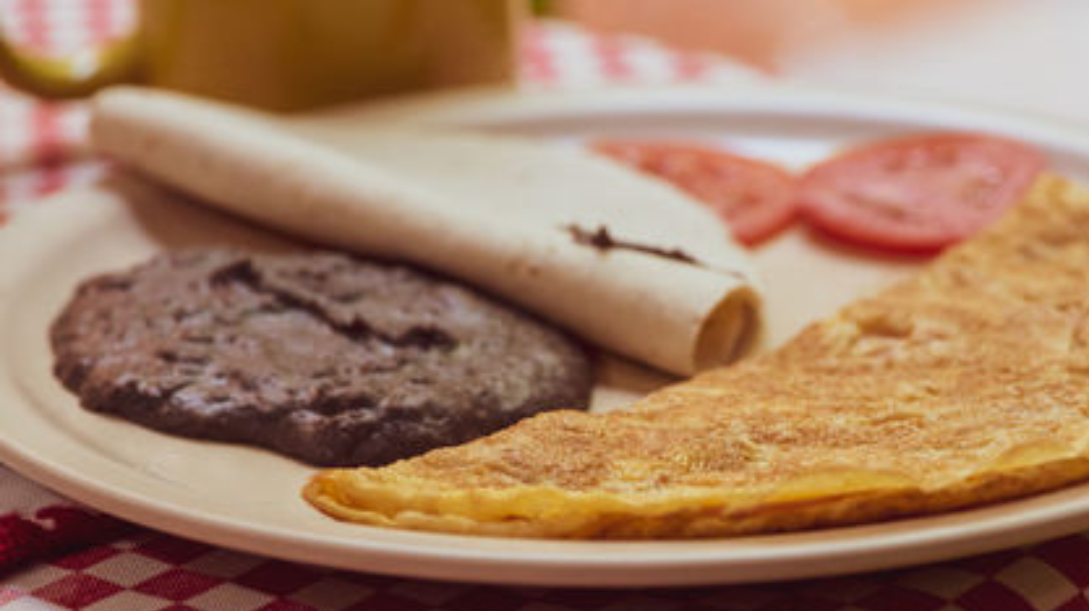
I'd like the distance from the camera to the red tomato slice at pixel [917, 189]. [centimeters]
Approximately 64.1 cm.
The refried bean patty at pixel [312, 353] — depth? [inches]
Approximately 21.1 in.
